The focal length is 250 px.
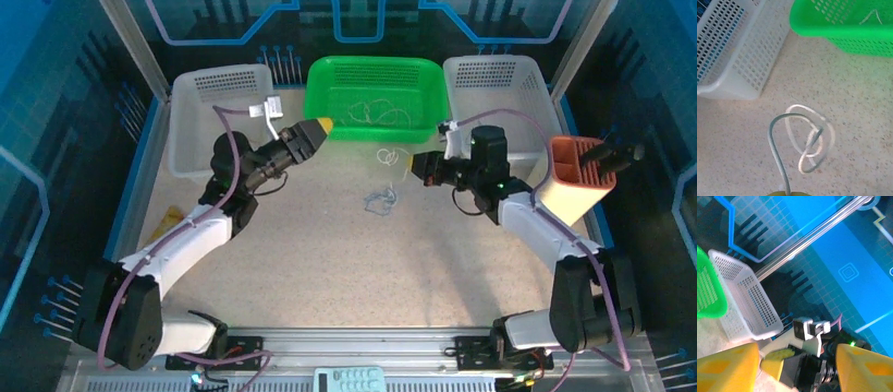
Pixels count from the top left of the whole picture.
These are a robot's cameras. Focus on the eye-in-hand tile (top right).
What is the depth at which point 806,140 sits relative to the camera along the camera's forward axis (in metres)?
0.361

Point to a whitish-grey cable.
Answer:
[812,142]

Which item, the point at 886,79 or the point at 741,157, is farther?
the point at 741,157

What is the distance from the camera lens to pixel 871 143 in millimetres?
297

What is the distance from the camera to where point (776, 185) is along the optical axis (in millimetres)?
352

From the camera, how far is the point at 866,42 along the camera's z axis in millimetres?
307

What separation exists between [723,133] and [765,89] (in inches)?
4.85

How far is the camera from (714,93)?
17.82 inches

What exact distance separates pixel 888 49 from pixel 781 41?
0.256 meters

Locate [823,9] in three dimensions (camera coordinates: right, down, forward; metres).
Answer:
(0.043, -0.135, 0.395)

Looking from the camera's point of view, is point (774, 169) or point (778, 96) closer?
point (774, 169)

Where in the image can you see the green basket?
(883, 42)

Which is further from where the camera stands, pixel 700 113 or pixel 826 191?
pixel 700 113

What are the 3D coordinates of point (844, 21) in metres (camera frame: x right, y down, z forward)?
(0.080, -0.124, 0.417)

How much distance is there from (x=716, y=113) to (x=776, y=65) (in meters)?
0.179

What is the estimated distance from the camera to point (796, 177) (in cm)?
33.8

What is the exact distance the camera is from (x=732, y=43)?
2.172ft

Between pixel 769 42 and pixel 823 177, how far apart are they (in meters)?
0.275

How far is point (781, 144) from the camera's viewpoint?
0.387m
